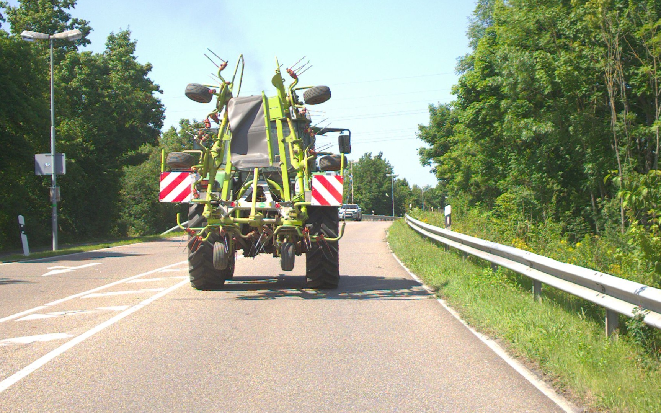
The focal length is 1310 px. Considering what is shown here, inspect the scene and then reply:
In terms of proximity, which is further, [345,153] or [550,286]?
[345,153]

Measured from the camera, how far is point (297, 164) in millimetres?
17947

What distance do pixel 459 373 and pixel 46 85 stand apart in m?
36.7

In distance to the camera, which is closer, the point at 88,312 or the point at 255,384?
the point at 255,384

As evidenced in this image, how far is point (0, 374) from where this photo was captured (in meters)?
10.8

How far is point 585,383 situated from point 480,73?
112 feet

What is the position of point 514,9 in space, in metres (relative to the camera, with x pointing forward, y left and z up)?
(38.95, -5.45, 5.82)

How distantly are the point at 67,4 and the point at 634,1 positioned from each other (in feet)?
103

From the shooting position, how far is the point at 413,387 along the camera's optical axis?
10.1 metres

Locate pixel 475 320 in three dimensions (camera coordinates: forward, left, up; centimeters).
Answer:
(1507, -166, -130)

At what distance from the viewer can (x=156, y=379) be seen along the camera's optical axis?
10.4 meters

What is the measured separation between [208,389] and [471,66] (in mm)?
38109

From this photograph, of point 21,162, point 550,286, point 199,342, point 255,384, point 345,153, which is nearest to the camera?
point 255,384

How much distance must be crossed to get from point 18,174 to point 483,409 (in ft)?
136

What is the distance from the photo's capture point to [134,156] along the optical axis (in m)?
64.5

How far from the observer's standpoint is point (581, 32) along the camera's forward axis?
122 feet

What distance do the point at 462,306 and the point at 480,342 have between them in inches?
158

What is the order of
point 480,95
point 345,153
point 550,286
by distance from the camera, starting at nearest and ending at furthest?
point 550,286
point 345,153
point 480,95

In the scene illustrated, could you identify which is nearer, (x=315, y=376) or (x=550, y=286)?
(x=315, y=376)

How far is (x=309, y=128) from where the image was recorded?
1990cm

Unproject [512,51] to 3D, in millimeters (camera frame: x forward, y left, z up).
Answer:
(38551, -5348, 4535)

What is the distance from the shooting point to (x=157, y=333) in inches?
542

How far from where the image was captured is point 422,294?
1926 centimetres
